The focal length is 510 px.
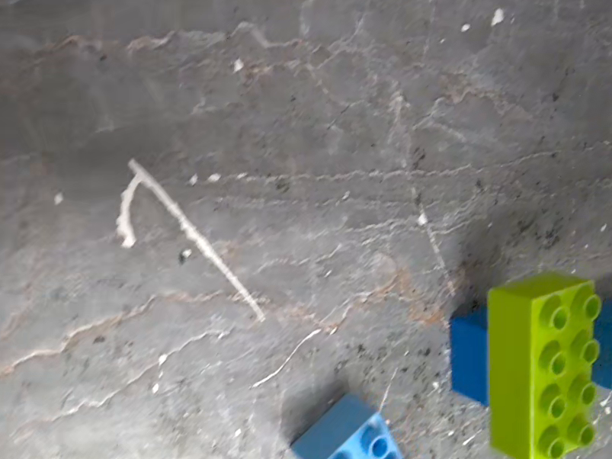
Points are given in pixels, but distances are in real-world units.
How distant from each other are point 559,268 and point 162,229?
0.188 meters

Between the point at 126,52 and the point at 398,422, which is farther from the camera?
the point at 398,422

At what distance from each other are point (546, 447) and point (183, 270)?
0.148 m

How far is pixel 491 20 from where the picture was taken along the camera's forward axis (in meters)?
0.226

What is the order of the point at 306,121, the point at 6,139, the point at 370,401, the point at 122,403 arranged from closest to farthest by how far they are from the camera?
the point at 6,139 < the point at 122,403 < the point at 306,121 < the point at 370,401

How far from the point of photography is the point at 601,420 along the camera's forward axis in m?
0.290

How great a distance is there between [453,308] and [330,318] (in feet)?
0.199

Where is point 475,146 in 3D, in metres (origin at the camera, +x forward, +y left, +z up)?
(0.227, -0.065, 0.030)

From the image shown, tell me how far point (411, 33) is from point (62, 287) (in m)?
0.150

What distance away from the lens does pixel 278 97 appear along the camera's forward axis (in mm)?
181

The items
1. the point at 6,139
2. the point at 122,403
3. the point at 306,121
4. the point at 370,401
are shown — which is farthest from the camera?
the point at 370,401

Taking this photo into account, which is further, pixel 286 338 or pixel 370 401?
pixel 370 401

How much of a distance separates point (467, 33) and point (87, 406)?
0.625 ft

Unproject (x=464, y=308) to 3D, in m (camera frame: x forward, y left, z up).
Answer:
(0.233, -0.065, -0.033)

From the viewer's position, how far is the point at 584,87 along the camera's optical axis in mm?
256

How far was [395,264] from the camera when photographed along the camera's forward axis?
0.212 metres

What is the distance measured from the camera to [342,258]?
0.199 metres

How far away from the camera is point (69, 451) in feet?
0.494

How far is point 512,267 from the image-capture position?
24.5cm

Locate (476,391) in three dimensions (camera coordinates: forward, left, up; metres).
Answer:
(0.223, -0.069, -0.064)

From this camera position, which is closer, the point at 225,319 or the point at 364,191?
the point at 225,319

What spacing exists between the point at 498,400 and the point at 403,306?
0.163 ft

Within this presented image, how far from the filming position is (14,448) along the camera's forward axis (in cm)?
14.2
